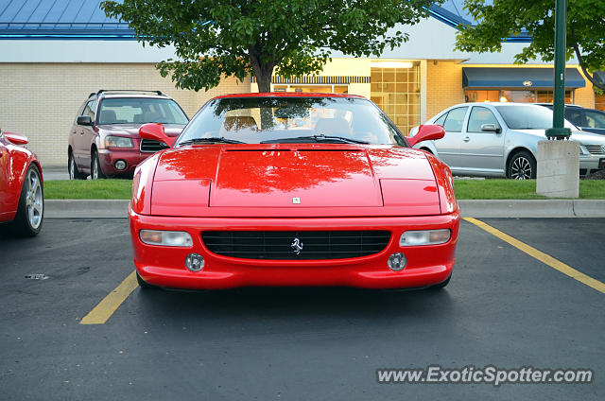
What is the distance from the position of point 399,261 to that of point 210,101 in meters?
2.55

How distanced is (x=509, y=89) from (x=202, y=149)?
76.2ft

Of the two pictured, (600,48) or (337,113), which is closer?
(337,113)

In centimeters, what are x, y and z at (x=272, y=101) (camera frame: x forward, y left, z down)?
(602, 24, -78)

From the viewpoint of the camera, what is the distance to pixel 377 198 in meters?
4.36

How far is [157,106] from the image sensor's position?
13578 millimetres

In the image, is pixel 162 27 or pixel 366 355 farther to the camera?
pixel 162 27

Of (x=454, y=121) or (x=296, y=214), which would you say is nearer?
(x=296, y=214)

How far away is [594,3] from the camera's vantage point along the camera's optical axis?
1390cm

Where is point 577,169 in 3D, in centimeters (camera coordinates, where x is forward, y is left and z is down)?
(1012, -365, -41)

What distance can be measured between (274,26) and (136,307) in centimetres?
908

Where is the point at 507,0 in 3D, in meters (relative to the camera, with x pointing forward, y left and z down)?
(15.22, -4.09, -3.99)

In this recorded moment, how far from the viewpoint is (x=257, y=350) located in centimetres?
381

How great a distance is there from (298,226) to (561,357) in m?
1.49

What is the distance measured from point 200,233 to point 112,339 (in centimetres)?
73

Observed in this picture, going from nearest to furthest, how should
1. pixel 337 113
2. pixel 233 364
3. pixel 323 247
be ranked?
1. pixel 233 364
2. pixel 323 247
3. pixel 337 113

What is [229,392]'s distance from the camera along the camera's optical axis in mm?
3219

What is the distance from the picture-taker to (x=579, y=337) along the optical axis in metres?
4.03

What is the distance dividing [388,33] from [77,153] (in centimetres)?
1442

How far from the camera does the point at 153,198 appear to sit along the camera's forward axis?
4434mm

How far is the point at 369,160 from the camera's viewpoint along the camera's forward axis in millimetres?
4848

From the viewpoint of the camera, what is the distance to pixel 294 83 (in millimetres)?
25641

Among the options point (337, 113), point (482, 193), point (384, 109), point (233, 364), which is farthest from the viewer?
point (384, 109)
